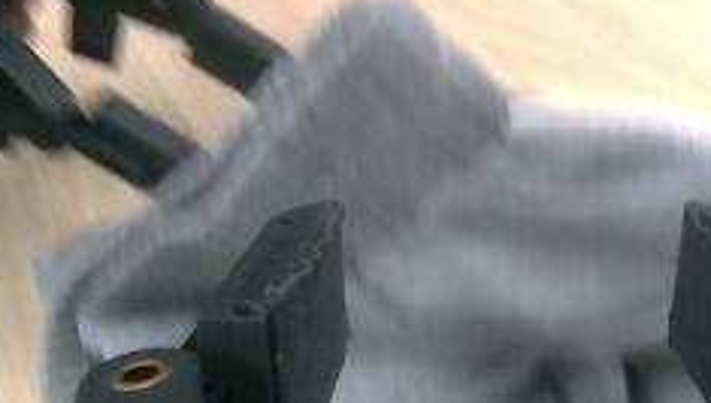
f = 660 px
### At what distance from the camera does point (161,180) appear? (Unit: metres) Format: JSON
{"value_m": 0.198}

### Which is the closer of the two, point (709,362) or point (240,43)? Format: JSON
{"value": "point (709,362)"}

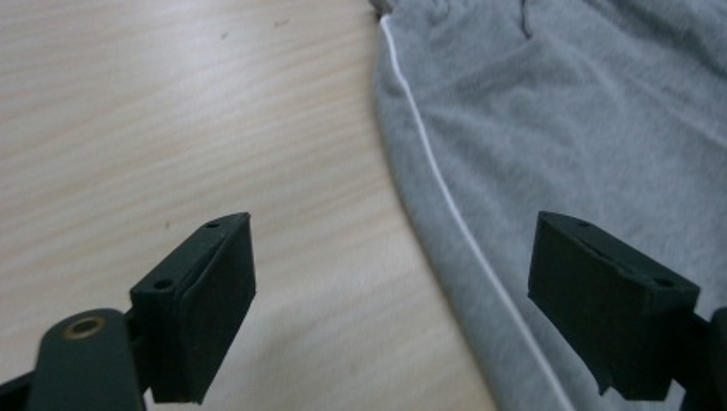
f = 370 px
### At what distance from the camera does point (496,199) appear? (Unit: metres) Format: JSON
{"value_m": 0.160}

